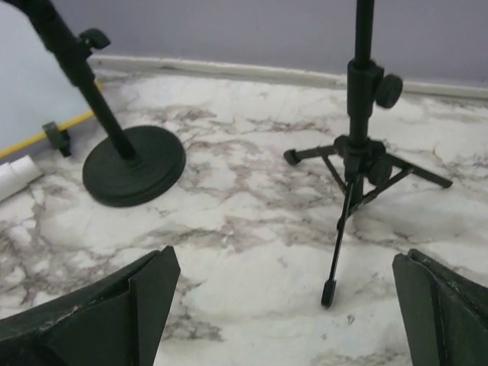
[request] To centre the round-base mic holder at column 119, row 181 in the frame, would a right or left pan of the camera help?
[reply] left
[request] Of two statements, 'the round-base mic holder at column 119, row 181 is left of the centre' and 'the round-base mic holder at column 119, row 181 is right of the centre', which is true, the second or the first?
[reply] the first
